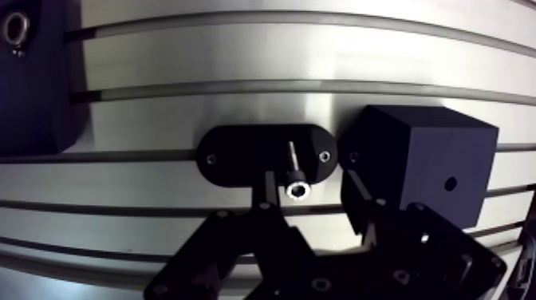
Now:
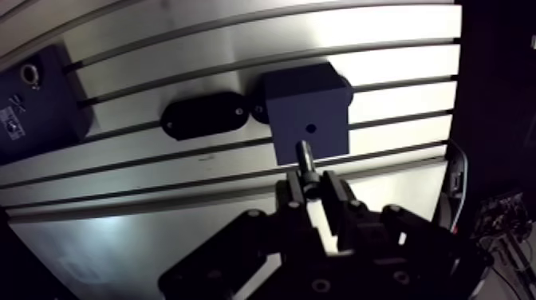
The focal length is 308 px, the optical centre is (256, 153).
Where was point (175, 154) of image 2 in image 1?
[202, 210]
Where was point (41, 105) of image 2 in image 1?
[16, 86]
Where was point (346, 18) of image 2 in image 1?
[466, 54]
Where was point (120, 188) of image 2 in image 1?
[101, 246]
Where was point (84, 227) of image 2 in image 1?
[37, 287]
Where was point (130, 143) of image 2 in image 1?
[134, 178]
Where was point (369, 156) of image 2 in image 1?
hidden
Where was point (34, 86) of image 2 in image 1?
[16, 50]
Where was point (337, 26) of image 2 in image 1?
[457, 62]
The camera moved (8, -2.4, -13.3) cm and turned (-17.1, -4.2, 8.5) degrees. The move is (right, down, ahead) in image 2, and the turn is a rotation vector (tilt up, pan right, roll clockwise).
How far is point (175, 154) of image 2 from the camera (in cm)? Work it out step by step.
Match in image 1: (202, 210)
Lens distortion: small
Without the rotation = (202, 210) rotated by (17.1, 4.2, -8.5) degrees = (228, 123)
Shift in x = 228 - 175 = 53 px
Pixels from centre = 228 - 256 = -28 px
Depth = (focal length × move right - pixels from centre × move ahead) / shift = (308 × 8 - (-28) × (-13.3)) / 53 = (2464 - 372.4) / 53 = 2091.6 / 53 = 39.5 cm
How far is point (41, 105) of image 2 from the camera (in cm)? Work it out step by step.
Match in image 1: (16, 86)
Lens distortion: too large to triangulate
Depth by eye ≈ 32.8 cm
